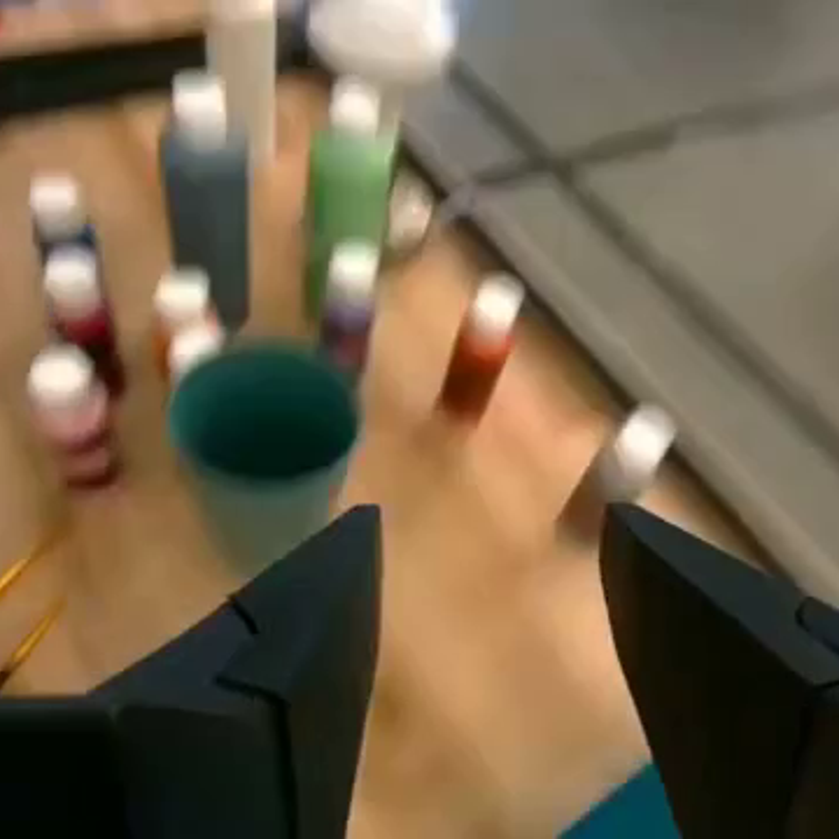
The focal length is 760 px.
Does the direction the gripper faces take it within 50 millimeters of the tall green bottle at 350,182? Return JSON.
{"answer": false}
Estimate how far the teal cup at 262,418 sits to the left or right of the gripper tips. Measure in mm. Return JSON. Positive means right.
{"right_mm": -96}
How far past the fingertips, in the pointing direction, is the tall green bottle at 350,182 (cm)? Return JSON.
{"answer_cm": 35.5}
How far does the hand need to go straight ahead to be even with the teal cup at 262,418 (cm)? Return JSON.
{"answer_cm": 25.2}
